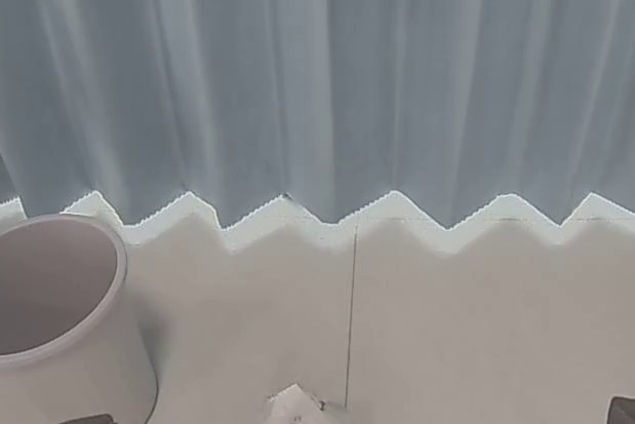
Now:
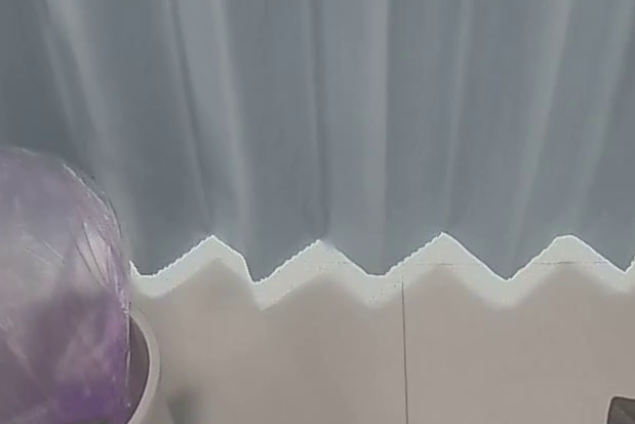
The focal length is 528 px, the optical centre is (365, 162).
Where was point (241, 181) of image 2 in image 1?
[210, 137]
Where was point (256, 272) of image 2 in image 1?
[225, 221]
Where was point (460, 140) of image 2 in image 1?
[404, 103]
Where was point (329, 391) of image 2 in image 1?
[283, 322]
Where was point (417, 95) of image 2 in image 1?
[361, 61]
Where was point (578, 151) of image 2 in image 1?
[510, 112]
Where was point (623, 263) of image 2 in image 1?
[559, 218]
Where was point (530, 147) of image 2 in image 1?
[461, 105]
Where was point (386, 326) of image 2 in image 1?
[338, 269]
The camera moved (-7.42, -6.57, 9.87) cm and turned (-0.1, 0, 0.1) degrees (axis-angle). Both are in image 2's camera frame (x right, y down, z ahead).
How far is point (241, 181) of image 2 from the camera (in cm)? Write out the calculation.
In image 1: (210, 137)
Lens distortion: small
Without the rotation = (210, 137) rotated by (0.1, 0, -0.1) degrees = (210, 136)
Shift in y = 136 - 181 = -45 px
Pixels from centre = 136 - 162 = -26 px
Depth = (focal length * move down - pixels from centre * move ahead) / shift = (528 * (-6.57) - (-26) * 9.87) / (-45) = (-3468.96 - (-256.62)) / (-45) = -3212.34 / (-45) = 71.4 cm
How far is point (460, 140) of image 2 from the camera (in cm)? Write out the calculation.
In image 1: (404, 103)
Lens distortion: small
Without the rotation = (404, 103) rotated by (0.1, 0, -0.1) degrees = (404, 102)
Shift in x = 404 - 460 = -56 px
Pixels from centre = 404 - 365 = 39 px
Depth = (focal length * move right - pixels from centre * move ahead) / shift = (528 * (-7.42) - 39 * 9.87) / (-56) = (-3917.76 - 384.93) / (-56) = -4302.69 / (-56) = 76.8 cm
